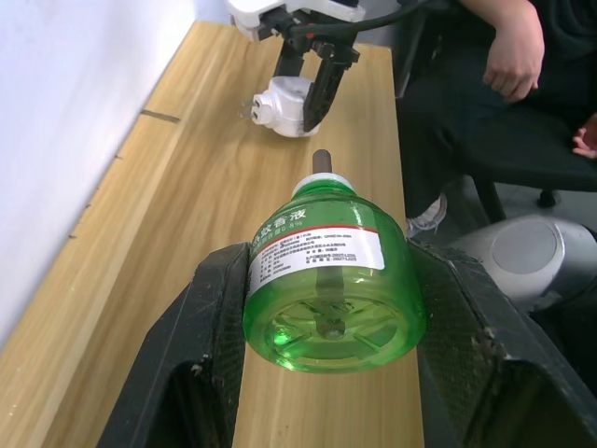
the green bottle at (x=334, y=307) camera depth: 7.7 centimeters
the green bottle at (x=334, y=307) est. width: 4.5 centimeters
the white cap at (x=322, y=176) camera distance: 11.0 centimeters
